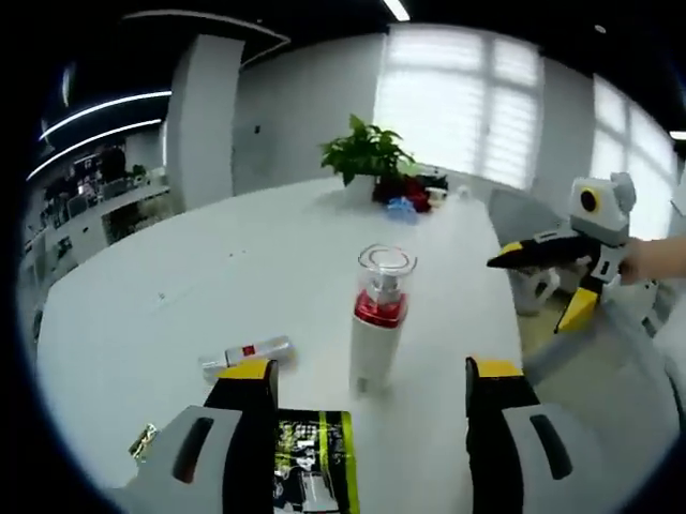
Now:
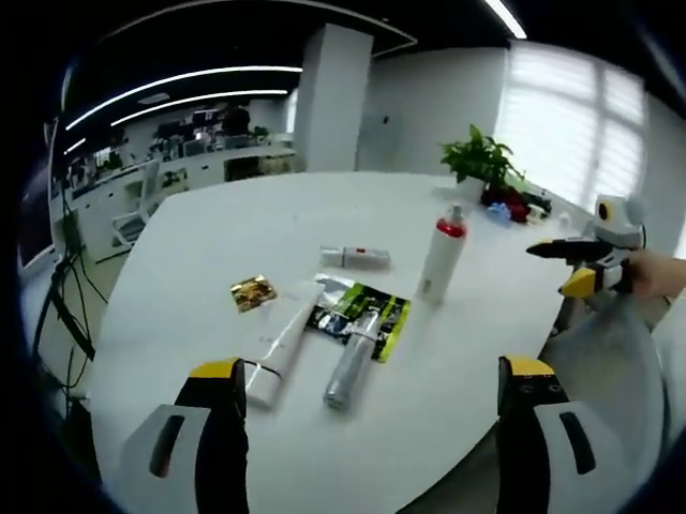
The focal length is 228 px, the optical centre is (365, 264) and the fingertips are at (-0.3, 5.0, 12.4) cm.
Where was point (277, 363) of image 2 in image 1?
out of view
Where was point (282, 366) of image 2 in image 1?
out of view
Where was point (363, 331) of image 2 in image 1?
[311, 504]
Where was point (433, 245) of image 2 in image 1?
[353, 338]
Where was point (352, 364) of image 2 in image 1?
out of view
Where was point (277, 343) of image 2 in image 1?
out of view
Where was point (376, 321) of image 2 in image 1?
[320, 477]
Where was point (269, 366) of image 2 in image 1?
out of view
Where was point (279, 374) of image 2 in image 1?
out of view
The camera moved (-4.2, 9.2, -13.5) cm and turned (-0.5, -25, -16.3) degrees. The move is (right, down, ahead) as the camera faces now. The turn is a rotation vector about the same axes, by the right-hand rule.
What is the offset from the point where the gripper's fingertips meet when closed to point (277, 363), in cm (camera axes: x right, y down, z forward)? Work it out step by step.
In image 1: out of view, so can't triangulate
Depth ≈ 19.9 cm
Right of the camera ≈ -8.8 cm
Down from the camera ≈ 9.9 cm
Offset = (right, down, depth) - fingertips = (-8.8, 9.9, 19.9) - (-0.3, 5.0, 12.4) = (-8.5, 4.9, 7.5) cm
Between the fingers? no
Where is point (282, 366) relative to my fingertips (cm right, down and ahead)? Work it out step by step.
In image 1: out of view, so can't triangulate
Depth ≈ 20.2 cm
Right of the camera ≈ -8.4 cm
Down from the camera ≈ 10.4 cm
Offset = (right, down, depth) - fingertips = (-8.4, 10.4, 20.2) - (-0.3, 5.0, 12.4) = (-8.1, 5.4, 7.8) cm
Between the fingers? no
